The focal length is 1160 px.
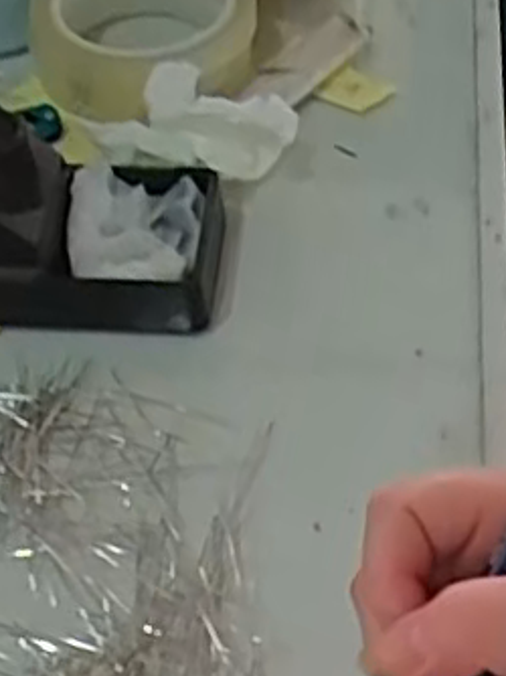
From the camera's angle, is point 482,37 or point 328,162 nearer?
point 328,162

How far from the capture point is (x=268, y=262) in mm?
498

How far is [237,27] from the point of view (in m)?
0.583

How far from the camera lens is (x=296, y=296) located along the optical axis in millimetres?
484

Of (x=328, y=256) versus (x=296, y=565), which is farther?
(x=328, y=256)

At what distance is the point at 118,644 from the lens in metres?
0.375

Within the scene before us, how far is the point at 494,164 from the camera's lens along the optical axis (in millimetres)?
544

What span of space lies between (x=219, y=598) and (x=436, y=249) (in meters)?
0.196

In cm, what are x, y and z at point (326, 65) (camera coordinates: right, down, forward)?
(3.8, -13.3, 59.3)

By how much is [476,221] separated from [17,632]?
0.272 meters

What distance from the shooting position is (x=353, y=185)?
0.537 meters

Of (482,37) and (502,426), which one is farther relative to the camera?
(482,37)

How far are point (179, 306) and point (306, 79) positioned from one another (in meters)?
0.171

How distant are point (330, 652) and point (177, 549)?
0.220 ft

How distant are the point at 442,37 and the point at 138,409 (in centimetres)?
27.7

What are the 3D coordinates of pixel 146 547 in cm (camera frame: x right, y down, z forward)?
(-3.7, 7.3, 39.9)

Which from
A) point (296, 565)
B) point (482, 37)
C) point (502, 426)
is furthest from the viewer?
point (482, 37)

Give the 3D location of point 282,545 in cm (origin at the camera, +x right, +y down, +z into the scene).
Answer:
(1.0, 7.3, 40.3)

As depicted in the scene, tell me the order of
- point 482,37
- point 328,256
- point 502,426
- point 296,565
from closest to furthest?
point 296,565 < point 502,426 < point 328,256 < point 482,37

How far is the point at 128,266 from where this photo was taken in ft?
1.533

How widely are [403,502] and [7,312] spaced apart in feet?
0.785

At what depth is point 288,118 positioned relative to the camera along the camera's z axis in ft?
1.733

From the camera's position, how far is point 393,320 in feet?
1.548
